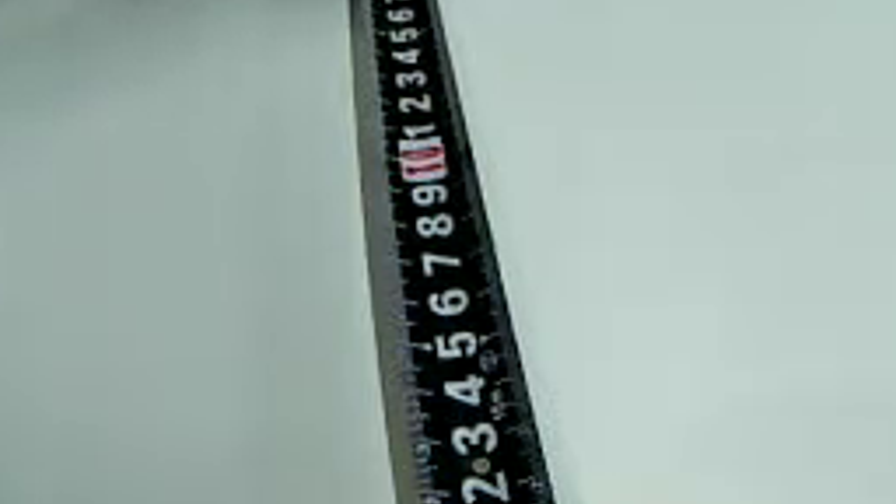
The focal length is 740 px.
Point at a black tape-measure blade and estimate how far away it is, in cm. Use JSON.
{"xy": [456, 397], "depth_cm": 13.4}
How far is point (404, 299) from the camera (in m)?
0.150
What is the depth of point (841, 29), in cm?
23.9
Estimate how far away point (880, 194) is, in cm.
19.1
